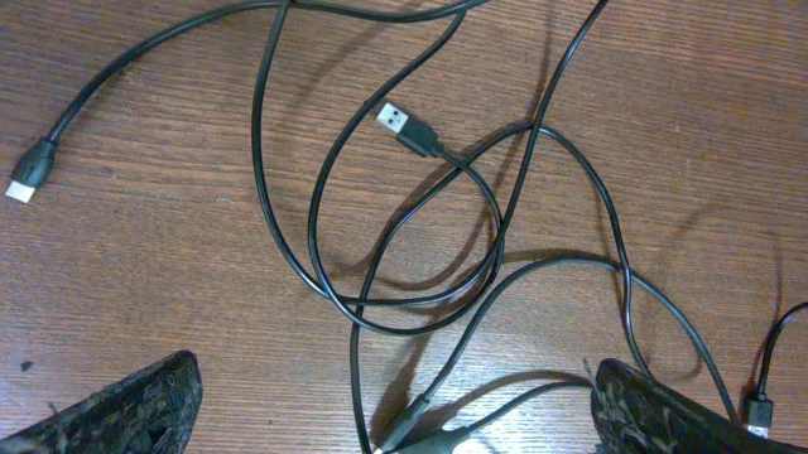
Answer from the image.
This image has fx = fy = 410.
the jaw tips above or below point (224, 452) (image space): Above
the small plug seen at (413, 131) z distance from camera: 20 centimetres
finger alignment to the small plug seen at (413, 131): Right: 1 centimetre, then up: 3 centimetres
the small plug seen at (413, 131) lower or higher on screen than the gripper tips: Higher
